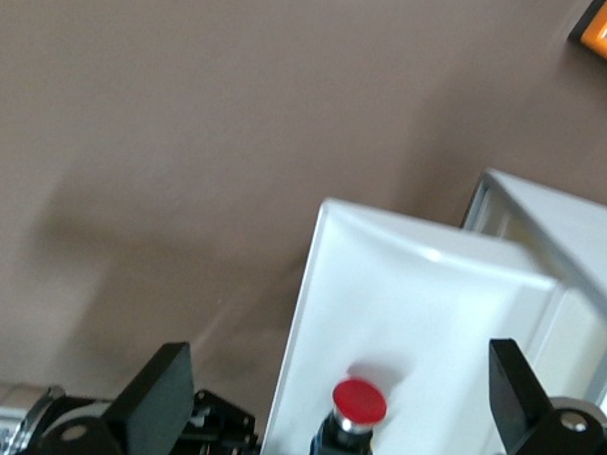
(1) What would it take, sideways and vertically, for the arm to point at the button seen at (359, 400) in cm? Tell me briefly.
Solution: Slide 0.3 centimetres right and 12.0 centimetres down.
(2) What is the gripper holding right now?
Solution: Nothing, its fingers are open
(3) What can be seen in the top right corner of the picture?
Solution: It is the corner of an orange and black object that is mostly out of view.
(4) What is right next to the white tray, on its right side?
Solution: A white box-like object with a grey edge
